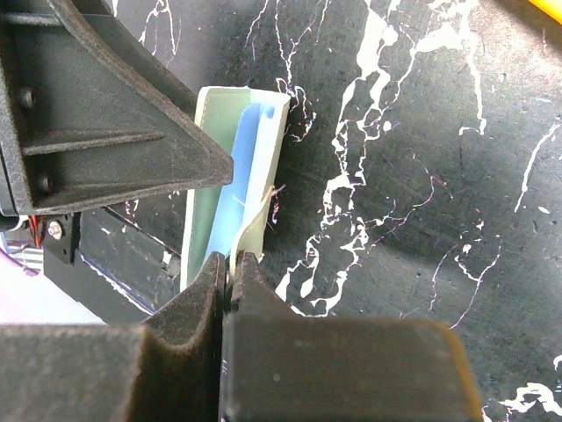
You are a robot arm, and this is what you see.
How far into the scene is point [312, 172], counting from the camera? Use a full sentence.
Point [312, 172] has a depth from the camera of 22.7 cm.
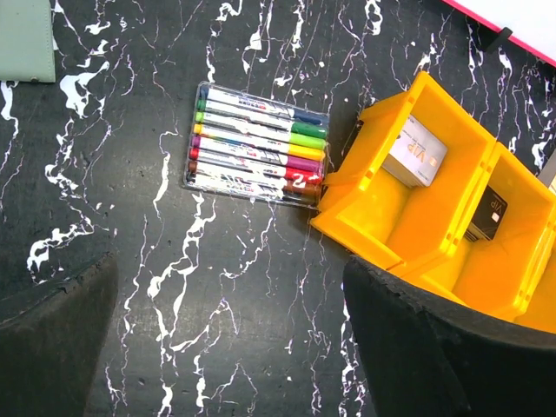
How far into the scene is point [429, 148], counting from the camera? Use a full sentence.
Point [429, 148] has a depth from the camera of 44.6 cm.
